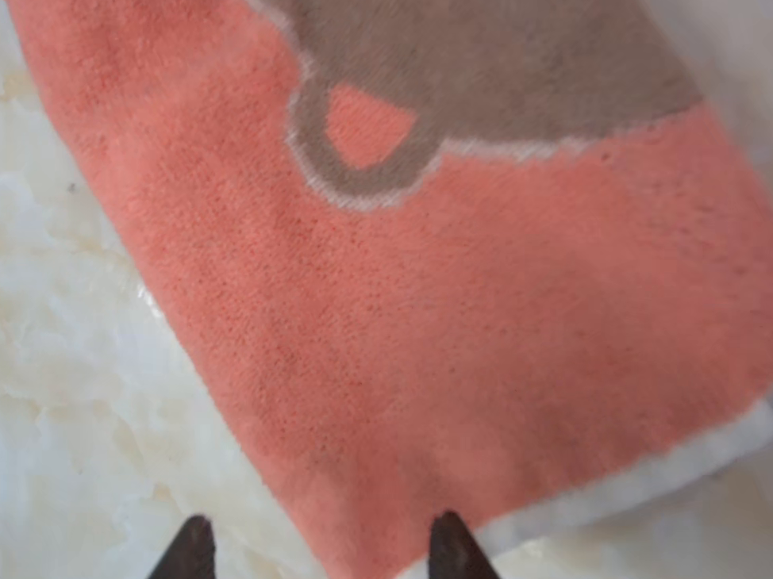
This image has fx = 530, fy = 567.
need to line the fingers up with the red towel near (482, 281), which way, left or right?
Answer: right
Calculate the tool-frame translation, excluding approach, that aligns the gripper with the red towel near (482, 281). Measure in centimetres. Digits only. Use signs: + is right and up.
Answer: [3.7, 2.9]
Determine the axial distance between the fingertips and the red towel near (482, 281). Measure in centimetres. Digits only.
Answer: 3.6
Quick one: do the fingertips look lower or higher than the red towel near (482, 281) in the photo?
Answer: lower
